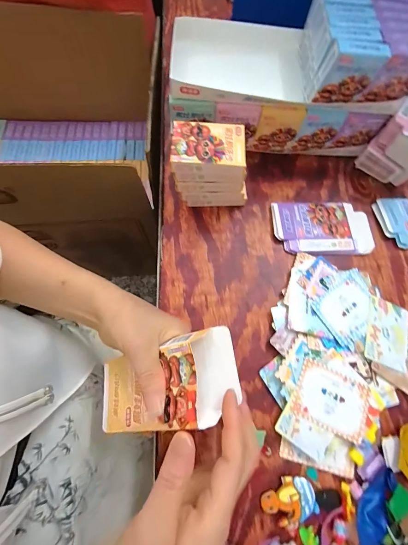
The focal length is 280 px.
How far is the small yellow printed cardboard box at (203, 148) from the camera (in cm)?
35.6
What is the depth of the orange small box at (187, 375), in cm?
25.4
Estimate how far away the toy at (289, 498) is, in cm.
30.1
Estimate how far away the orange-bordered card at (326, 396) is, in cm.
33.4
